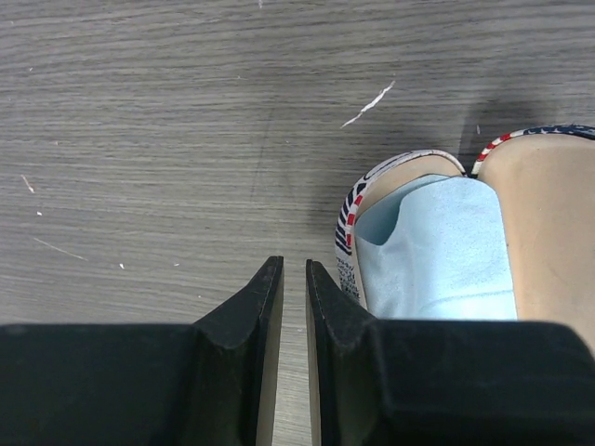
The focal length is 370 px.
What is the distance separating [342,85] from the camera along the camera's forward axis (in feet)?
0.457

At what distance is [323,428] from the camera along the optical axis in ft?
0.245

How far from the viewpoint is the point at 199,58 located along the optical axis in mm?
148

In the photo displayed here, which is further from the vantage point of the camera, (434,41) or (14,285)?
(14,285)

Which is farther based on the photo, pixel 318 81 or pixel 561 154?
pixel 318 81

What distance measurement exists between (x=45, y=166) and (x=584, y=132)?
233mm

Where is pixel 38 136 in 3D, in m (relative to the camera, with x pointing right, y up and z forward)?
(-0.133, 0.045, 0.184)

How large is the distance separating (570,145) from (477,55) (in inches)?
1.74

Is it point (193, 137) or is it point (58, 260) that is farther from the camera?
point (58, 260)

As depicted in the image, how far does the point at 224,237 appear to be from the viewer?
0.595 ft

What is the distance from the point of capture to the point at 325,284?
0.111 meters

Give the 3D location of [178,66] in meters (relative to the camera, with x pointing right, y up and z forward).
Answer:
(-0.050, 0.066, 0.152)

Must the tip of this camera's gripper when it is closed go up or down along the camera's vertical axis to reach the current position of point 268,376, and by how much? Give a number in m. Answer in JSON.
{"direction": "down", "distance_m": 0.021}

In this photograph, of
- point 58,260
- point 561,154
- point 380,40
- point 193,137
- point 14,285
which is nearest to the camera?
point 561,154

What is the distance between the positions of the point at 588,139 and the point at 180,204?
161mm

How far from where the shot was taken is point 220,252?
0.186 m

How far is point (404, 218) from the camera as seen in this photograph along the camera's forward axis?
0.132m

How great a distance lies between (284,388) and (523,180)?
169mm

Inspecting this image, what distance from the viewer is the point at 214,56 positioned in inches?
5.77

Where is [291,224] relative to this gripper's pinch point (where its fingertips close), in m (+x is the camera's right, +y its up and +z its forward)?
(-0.001, 0.017, 0.020)

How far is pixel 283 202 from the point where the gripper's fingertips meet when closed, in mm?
32

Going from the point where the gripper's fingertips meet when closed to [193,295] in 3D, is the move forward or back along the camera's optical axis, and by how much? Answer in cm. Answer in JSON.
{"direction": "forward", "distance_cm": 5.3}

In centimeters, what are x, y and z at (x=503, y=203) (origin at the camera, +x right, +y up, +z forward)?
(7.4, 0.7, 13.0)

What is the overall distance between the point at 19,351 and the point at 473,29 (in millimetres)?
146

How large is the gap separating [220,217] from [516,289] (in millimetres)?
131

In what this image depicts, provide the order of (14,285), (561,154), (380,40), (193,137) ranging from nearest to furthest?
(561,154)
(380,40)
(193,137)
(14,285)

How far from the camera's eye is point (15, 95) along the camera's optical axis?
17.7cm
